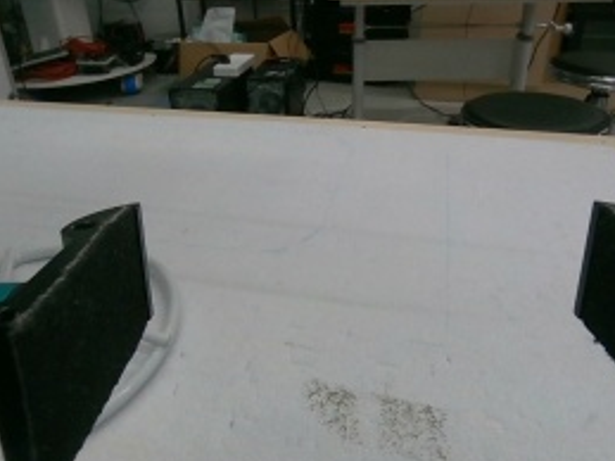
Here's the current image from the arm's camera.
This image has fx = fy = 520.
What's the distance from my viewpoint to the point at (79, 177)? Reply in plain English.
The depth is 36.8 cm.
Which has the larger distance to the camera, the point at (43, 27) or the point at (343, 205)? Reply in plain English.
The point at (43, 27), it's more distant.
need distance the point at (79, 177) to the point at (499, 134)
Reply in plain English.
~32.9 cm
What is the distance between the camera and the point at (499, 134)? Reply in plain English.
Looks like 42.3 cm.
what is distance of the point at (373, 108) to the camera
Reply in plain English.
Roughly 254.5 cm.
Depth order question: does the point at (250, 15) come after the point at (426, 355) going away from the camera? True or false?
true
